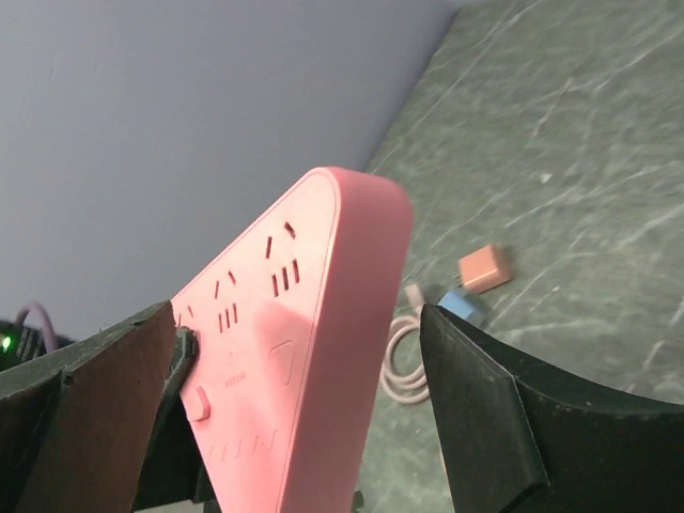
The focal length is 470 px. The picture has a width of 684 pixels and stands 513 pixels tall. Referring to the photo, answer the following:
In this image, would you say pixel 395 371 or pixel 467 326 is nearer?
pixel 467 326

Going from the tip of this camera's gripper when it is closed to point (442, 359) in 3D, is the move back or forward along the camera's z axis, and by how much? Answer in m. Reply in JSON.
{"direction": "back", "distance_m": 0.025}

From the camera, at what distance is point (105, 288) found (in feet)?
2.179

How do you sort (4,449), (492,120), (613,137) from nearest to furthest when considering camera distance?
(4,449)
(613,137)
(492,120)

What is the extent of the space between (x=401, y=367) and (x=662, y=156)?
1.134 feet

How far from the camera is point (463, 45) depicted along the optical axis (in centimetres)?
74.4

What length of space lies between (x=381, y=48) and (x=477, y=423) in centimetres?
77.5

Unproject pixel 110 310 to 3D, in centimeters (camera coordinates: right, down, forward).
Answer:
(-34.9, 8.1, 67.7)

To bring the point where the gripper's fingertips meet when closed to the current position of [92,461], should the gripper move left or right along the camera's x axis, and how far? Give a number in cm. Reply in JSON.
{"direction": "left", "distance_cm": 3.7}

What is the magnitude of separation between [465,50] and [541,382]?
750 millimetres

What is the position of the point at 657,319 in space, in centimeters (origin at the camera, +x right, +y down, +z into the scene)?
(26.3, 5.2, 39.9)

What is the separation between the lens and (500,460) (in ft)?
0.291

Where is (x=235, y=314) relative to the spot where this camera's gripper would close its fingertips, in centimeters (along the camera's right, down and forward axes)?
(-2.6, 0.4, 2.6)

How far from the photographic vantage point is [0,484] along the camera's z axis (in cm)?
6.5

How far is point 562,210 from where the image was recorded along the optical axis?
19.79 inches

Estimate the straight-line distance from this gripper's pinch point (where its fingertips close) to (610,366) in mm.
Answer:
366

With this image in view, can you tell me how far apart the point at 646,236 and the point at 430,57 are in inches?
21.12

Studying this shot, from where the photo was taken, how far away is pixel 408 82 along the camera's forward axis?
0.823 m

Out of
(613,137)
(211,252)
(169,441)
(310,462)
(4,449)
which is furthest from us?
(211,252)

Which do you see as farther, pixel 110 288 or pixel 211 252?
pixel 211 252

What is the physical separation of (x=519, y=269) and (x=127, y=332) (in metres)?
0.467

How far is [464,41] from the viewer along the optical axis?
745 mm

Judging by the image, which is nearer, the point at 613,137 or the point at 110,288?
the point at 613,137

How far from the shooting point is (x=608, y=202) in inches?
18.49

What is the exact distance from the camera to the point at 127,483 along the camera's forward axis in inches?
4.35

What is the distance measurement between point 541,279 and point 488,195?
13.8 cm

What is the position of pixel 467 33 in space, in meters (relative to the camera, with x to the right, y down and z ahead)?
(0.200, -0.356, 0.747)
